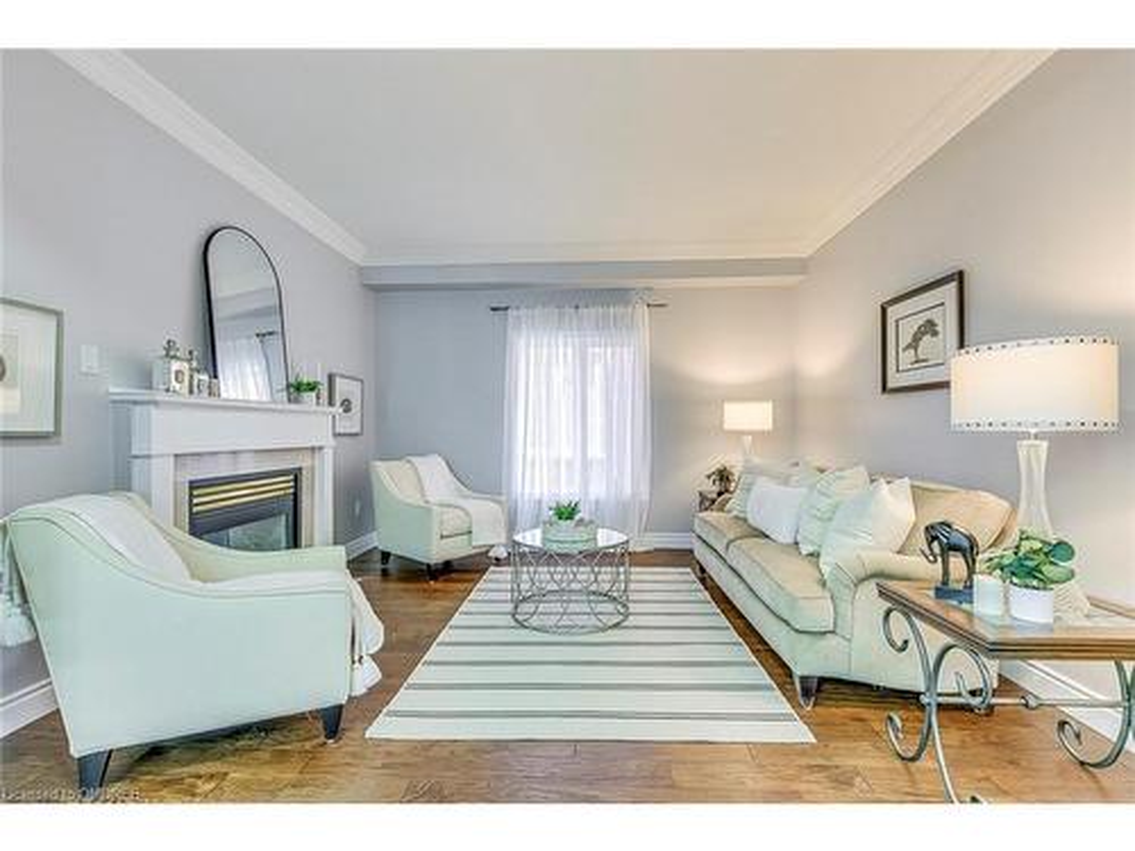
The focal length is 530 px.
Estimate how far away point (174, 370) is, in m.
2.315
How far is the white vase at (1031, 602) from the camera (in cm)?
134.5
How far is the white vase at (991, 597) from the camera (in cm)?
142.1
